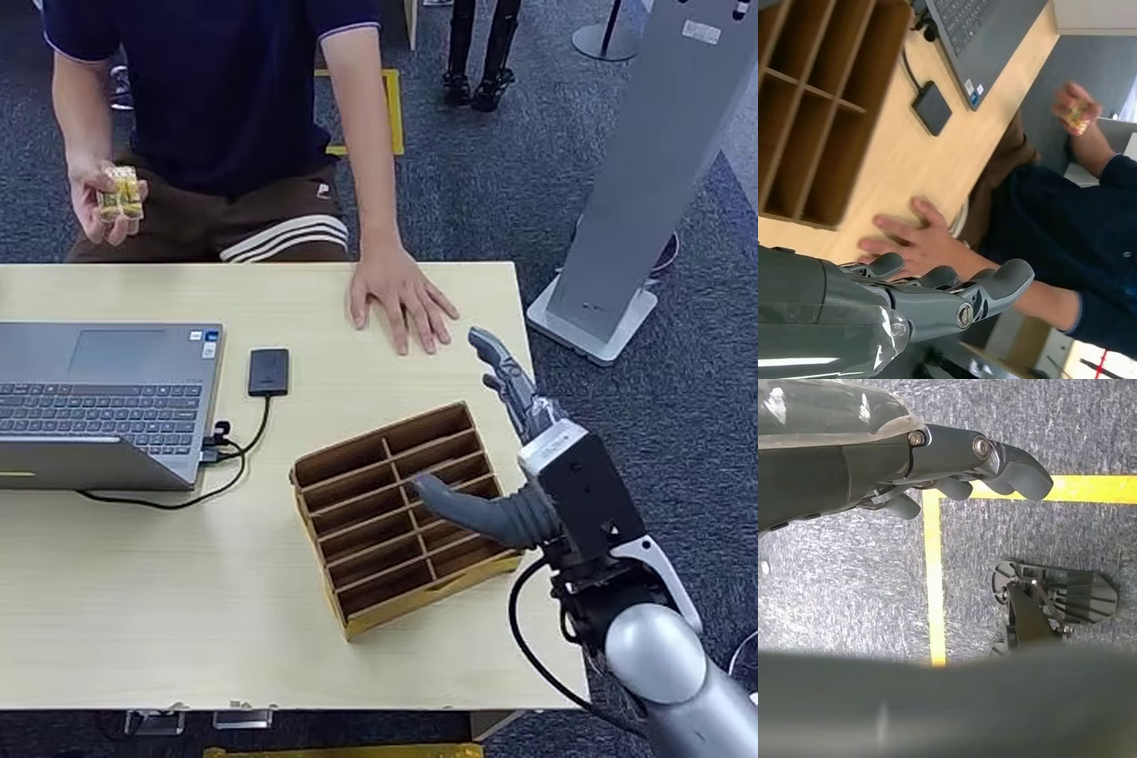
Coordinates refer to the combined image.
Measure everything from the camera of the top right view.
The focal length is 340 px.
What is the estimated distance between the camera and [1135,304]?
0.588m

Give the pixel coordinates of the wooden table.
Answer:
(896,162)

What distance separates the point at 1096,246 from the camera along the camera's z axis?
637 mm

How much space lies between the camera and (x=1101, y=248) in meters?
0.633

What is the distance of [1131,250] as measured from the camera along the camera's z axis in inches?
24.45

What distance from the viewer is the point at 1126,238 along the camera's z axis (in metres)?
0.627
